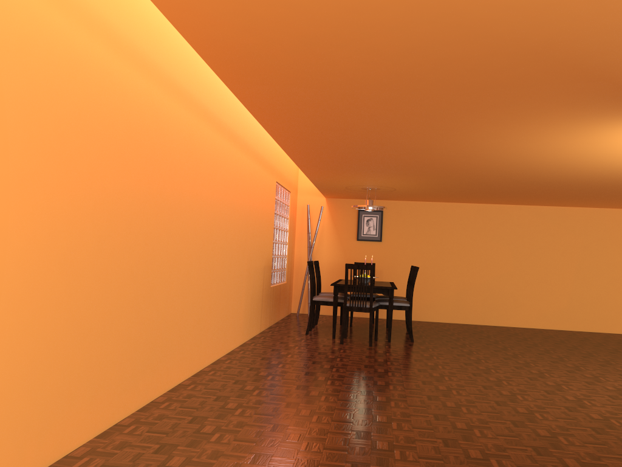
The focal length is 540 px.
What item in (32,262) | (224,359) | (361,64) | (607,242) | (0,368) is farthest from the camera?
(607,242)

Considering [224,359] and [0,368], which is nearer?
[0,368]

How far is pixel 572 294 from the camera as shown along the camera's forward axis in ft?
24.5

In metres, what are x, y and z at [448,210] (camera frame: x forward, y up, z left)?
(7.73, 0.34, -1.97)

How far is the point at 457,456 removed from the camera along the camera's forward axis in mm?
2420

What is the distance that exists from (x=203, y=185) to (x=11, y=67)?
200 cm

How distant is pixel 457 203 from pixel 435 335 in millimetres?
2235

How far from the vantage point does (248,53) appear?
7.56ft

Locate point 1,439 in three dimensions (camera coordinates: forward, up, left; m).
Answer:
(1.82, -0.69, 1.05)

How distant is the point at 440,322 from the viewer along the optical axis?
765cm

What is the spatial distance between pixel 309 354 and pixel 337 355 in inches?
9.7

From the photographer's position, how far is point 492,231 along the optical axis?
7641 mm

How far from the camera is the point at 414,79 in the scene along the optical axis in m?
2.53

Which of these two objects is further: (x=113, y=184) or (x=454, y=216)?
(x=454, y=216)

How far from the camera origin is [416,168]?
197 inches

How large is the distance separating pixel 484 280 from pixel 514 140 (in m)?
4.30

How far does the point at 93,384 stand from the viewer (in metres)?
2.40

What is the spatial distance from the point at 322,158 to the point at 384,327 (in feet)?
9.55

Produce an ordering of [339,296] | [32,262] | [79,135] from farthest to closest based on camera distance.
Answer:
1. [339,296]
2. [79,135]
3. [32,262]

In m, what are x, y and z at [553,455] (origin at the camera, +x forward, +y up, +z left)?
(2.49, -1.03, -1.12)

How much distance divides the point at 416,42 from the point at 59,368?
1.90m

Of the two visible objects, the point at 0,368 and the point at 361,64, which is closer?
the point at 0,368

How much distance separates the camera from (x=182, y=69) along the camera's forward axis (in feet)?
10.8
